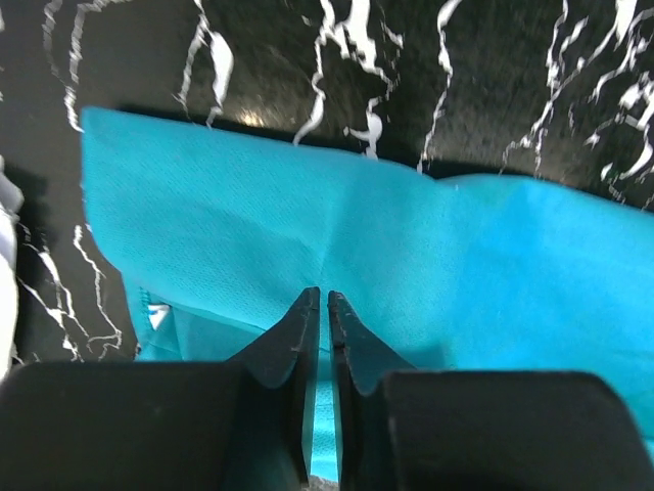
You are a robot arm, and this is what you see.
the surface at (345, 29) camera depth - 15.8cm.
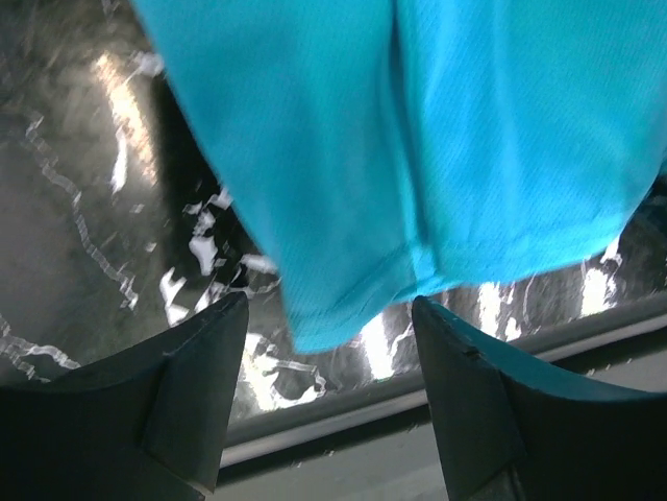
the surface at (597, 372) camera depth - 22.1cm.
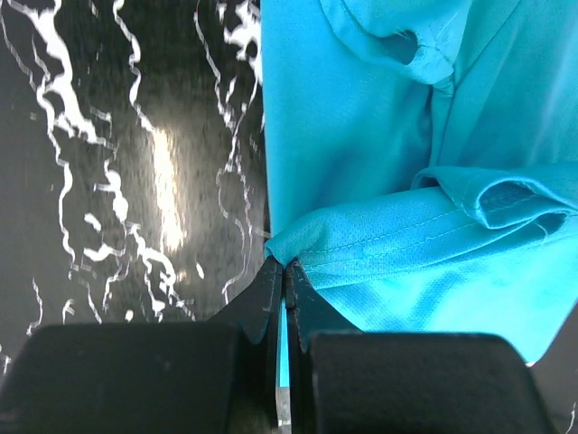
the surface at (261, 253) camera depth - 22.3cm.
